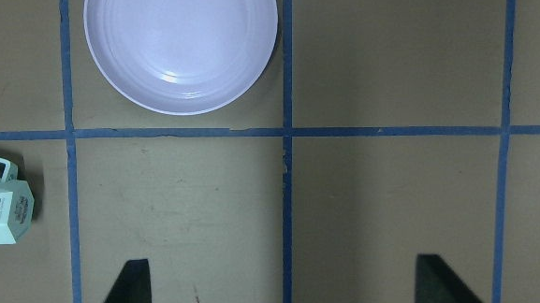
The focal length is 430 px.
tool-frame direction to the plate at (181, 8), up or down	Up.
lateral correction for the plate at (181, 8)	8.6 cm to the left.
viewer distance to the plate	46.7 cm.
